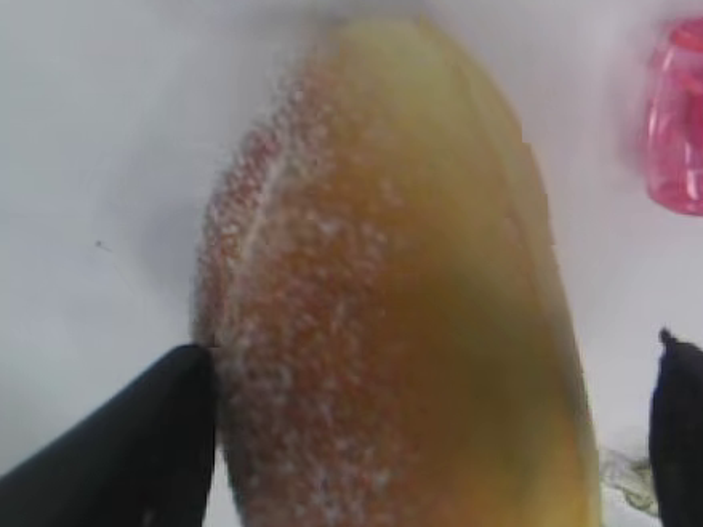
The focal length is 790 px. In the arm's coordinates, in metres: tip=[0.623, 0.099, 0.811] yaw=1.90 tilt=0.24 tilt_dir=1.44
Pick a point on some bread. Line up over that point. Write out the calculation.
Bread: pixel (396, 333)
Where the gripper would land: (435, 400)
Offset right in the picture ≈ -0.008 m
Offset up in the picture ≈ 0.022 m
Picture right, in the arm's axes = (cos(yaw), sin(yaw)) = (cos(1.90), sin(1.90)) = (-0.323, 0.946)
Picture up, in the arm's axes = (-sin(yaw), cos(yaw)) = (-0.946, -0.323)
Move = offset right × picture right + offset up × picture up = -0.008 × (-0.323, 0.946) + 0.022 × (-0.946, -0.323) = (-0.018, -0.015) m
Target = tip + move = (0.623, 0.099) + (-0.018, -0.015) = (0.605, 0.084) m
Length of the move = √((-0.018)² + (-0.015)²) = 0.023 m
Lined up before the move (within 0.02 m)? 0.023 ≥ 0.02, so no
